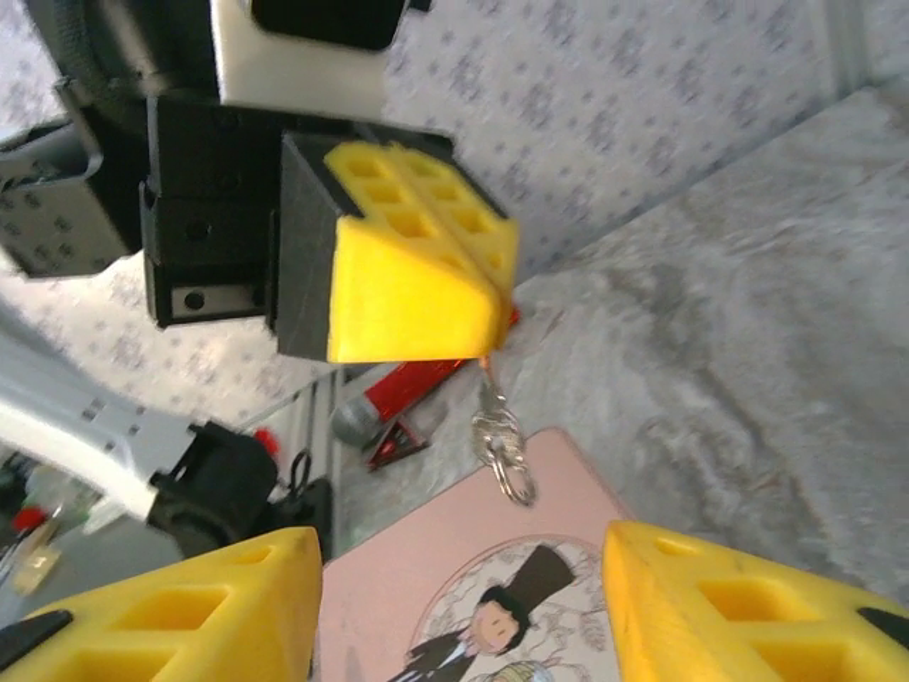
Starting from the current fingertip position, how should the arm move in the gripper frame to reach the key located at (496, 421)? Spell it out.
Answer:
right by eight millimetres / up by three millimetres / forward by thirty-six millimetres
